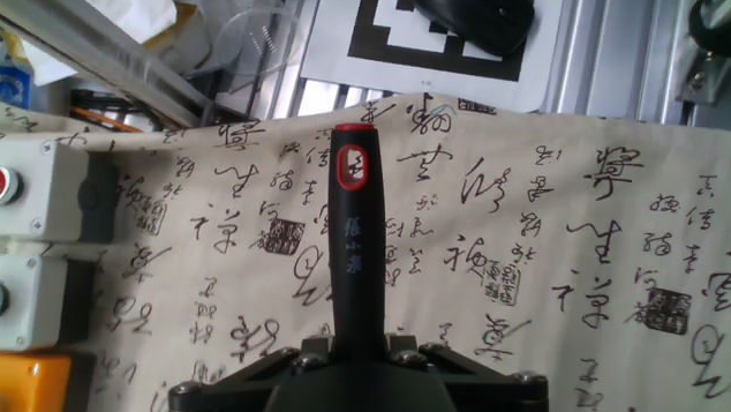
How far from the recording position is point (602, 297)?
396 mm

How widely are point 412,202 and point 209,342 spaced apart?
0.202 metres

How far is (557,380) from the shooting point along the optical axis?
38.9 cm

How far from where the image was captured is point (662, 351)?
383 millimetres

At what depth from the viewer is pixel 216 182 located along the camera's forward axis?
45.3 centimetres

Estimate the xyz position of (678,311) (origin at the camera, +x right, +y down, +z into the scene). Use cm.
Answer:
(23.1, 7.7, 38.6)

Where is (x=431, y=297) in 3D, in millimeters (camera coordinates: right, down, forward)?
(53, 72, 413)

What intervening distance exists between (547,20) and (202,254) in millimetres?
354

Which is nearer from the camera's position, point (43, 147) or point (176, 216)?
point (43, 147)

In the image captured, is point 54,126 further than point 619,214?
Yes

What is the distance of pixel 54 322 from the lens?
1.338 feet

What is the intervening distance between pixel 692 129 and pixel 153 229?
44.9 cm

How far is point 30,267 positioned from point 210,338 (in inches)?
5.67

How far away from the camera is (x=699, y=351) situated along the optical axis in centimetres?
37.9

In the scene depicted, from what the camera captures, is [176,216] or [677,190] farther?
[176,216]

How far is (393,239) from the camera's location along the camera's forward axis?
1.386ft

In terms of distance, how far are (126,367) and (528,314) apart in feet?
1.085

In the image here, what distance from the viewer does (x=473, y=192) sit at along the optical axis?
0.420 m

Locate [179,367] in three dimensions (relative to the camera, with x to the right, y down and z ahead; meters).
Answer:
(-0.153, 0.132, 0.432)

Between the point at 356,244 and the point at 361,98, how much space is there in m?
0.324

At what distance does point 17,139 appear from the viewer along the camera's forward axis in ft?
1.326
